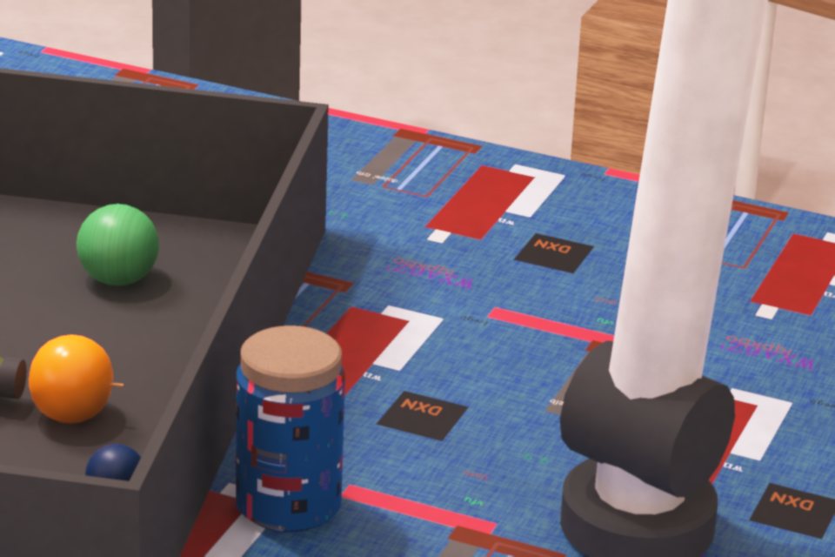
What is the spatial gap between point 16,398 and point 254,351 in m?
0.243

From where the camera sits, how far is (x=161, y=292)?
209.2 cm

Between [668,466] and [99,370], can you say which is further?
[99,370]

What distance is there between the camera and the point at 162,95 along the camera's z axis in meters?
2.161

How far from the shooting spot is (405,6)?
4.360m

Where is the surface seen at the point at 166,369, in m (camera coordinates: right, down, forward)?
(-0.195, 0.071, 1.986)

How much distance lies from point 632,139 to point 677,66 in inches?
73.35

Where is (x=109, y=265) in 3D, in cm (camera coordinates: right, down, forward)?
(-24.9, -1.0, 206.2)

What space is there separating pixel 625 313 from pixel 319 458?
0.774 feet

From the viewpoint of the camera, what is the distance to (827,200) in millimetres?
3777

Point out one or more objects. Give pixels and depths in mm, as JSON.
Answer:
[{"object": "ball", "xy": [117, 244], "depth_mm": 2058}]

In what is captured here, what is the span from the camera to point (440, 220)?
7.317 feet

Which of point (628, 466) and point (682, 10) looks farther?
point (628, 466)

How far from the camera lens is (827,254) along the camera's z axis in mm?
2203

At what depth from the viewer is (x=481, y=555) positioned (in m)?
1.788

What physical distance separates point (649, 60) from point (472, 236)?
1295mm

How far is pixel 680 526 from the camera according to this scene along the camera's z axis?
69.60 inches
